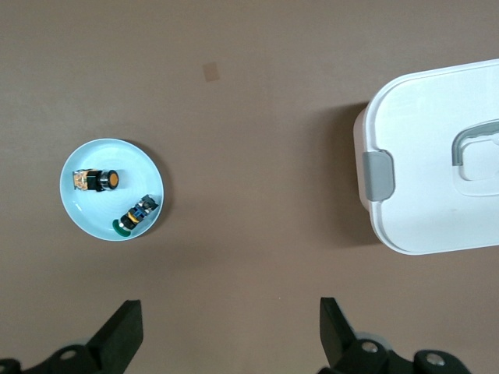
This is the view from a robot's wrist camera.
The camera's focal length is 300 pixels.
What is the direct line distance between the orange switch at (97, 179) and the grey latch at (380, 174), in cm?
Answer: 45 cm
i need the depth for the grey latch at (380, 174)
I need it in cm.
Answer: 38 cm
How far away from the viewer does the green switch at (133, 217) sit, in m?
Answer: 0.52 m
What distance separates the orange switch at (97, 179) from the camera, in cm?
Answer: 52 cm
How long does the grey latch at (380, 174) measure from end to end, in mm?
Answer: 65 mm
